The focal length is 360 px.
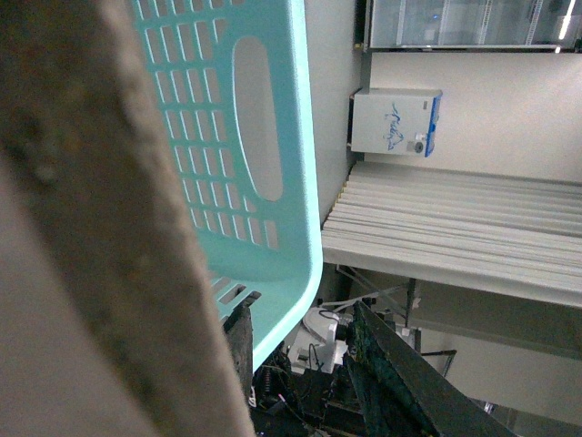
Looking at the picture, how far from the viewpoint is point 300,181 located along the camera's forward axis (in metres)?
0.24

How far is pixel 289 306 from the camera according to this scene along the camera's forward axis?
0.844 feet

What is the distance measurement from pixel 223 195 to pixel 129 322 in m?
0.22

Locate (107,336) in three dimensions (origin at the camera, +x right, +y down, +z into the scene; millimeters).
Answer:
(-32, 20, 64)

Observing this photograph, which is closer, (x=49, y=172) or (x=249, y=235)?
(x=49, y=172)

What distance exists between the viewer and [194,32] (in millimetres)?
233

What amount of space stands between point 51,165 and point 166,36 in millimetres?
220

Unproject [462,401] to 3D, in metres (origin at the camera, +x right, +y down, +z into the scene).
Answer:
(0.030, 0.031, 0.062)

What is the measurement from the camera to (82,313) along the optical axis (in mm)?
63

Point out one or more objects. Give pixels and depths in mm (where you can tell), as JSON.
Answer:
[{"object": "basket", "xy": [209, 137], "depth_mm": 263}, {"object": "white box", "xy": [394, 120]}]

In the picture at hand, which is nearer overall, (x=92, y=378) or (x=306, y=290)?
(x=92, y=378)

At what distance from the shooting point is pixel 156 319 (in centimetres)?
6.7

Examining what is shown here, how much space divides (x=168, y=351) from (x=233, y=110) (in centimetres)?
20.4

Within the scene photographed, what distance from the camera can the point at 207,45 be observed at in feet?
0.76

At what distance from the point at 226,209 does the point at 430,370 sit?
9.19 inches

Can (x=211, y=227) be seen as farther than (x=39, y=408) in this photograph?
Yes

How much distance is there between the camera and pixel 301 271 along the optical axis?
0.895 ft

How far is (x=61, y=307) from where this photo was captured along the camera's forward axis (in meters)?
0.06
